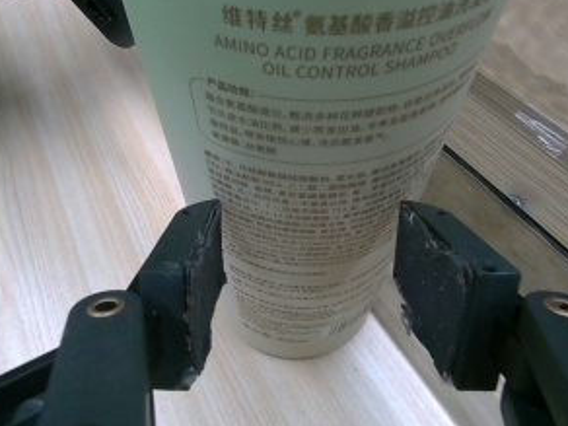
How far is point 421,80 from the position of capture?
86 millimetres

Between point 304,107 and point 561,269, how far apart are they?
0.197 m

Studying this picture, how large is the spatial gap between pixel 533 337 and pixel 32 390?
75 millimetres

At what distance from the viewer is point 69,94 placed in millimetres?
295

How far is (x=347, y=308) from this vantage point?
0.153 m

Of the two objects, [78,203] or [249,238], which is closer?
[249,238]

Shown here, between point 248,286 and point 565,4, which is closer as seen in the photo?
point 248,286

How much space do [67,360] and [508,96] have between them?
0.316m

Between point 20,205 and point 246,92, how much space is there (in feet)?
0.704

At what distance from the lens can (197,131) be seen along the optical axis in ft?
0.266

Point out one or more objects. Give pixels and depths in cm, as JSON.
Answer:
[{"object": "shampoo bottle", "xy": [310, 121], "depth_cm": 8.8}]

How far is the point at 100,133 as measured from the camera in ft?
0.896

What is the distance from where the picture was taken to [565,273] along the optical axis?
21.7 centimetres

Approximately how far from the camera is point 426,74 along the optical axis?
0.280 ft

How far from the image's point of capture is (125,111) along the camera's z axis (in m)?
0.285

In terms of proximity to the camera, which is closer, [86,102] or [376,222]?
[376,222]

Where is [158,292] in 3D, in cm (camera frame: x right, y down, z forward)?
(-2.1, 1.3, 7.1)

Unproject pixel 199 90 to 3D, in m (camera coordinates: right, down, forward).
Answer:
(-0.015, -0.021, 0.073)
